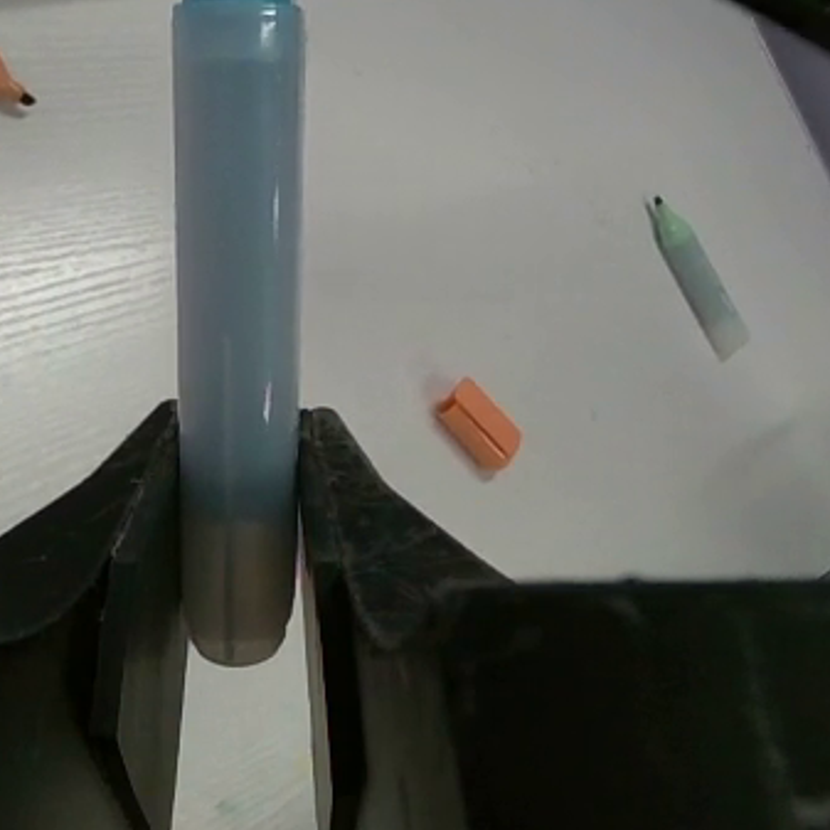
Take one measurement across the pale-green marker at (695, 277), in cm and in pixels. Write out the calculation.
Real span ~ 10.6 cm
Opposite edges: (652, 198), (737, 352)
Apparent span = sqrt((737 - 652)**2 + (352 - 198)**2) = 176 px
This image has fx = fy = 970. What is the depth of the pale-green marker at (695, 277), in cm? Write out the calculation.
Depth = focal length * real span / apparent span = 970 * 10.6 / 176 = 58.4 cm
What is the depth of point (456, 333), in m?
0.469
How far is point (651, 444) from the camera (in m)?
0.518
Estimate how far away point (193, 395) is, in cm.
11.2
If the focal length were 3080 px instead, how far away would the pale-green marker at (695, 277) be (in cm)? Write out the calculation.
Depth = focal length * real span / apparent span = 3080 * 10.6 / 176 = 185.5 cm
